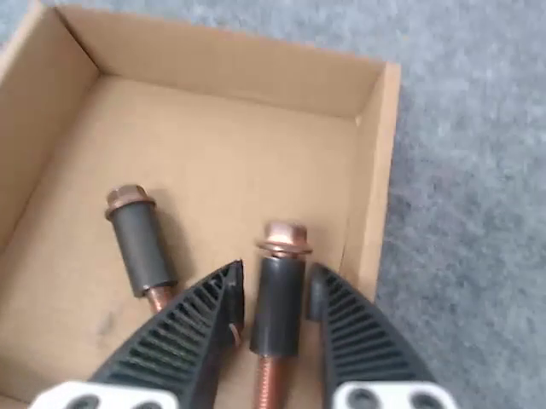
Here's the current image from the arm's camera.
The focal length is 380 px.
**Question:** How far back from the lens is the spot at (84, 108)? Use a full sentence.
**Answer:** The depth at the spot at (84, 108) is 0.184 m.

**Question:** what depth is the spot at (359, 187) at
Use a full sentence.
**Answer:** The spot at (359, 187) has a depth from the camera of 0.152 m.

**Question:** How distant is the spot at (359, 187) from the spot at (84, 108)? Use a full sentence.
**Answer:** A string stretched from the spot at (84, 108) to the spot at (359, 187) would measure 0.135 m.

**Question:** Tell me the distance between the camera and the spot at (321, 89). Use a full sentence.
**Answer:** Measured from the camera, the spot at (321, 89) is 0.166 m away.

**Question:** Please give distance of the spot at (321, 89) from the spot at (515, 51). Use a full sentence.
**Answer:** distance from the spot at (321, 89) to the spot at (515, 51) is roughly 0.116 m

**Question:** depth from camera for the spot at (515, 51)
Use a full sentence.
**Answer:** Along the camera's viewing axis, the spot at (515, 51) is 0.202 m out.

